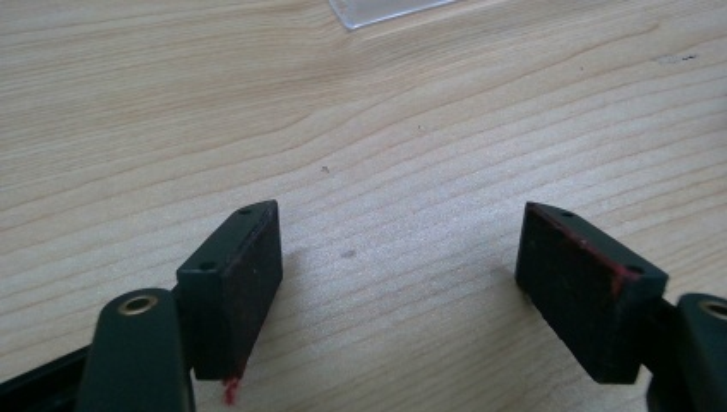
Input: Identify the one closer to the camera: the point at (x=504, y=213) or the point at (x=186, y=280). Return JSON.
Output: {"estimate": "point at (x=186, y=280)"}
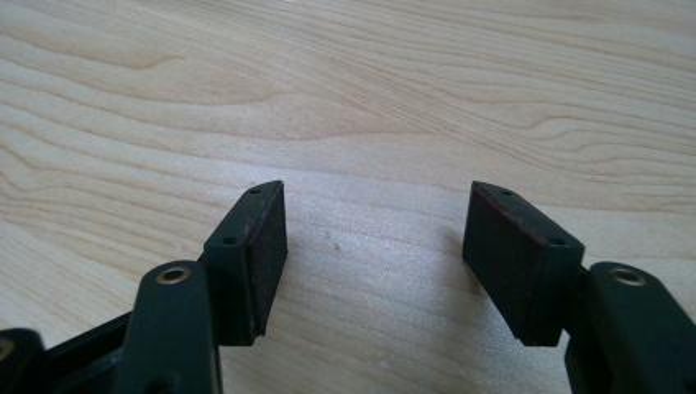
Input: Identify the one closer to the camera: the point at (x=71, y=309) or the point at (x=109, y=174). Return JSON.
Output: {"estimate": "point at (x=71, y=309)"}
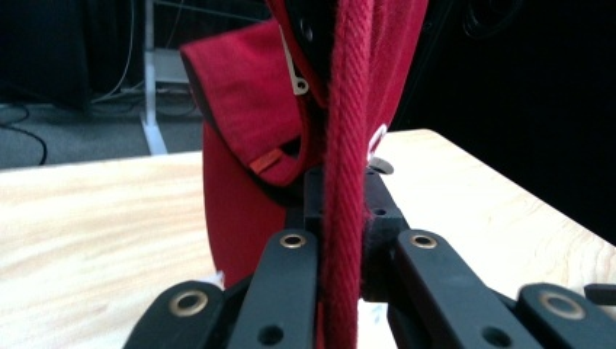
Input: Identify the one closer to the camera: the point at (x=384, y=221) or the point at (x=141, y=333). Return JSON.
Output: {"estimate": "point at (x=141, y=333)"}
